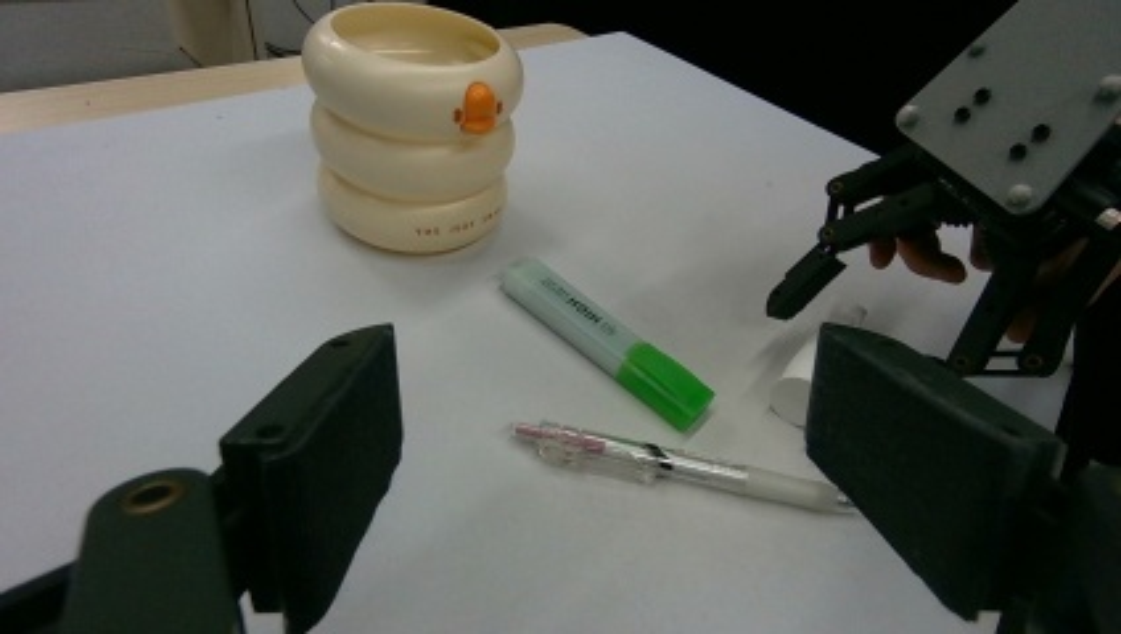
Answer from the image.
**I need the length of the green highlighter at (643, 368). (in millimetres)**
116 mm

**Would you mind estimating how wide the green highlighter at (643, 368) is? (in millimetres)**
22 mm

**Say the depth of the green highlighter at (643, 368). (in millimetres)**
259 mm

**The green highlighter at (643, 368) from the pen at (575, 447), distance? (in millimetres)**
52 mm

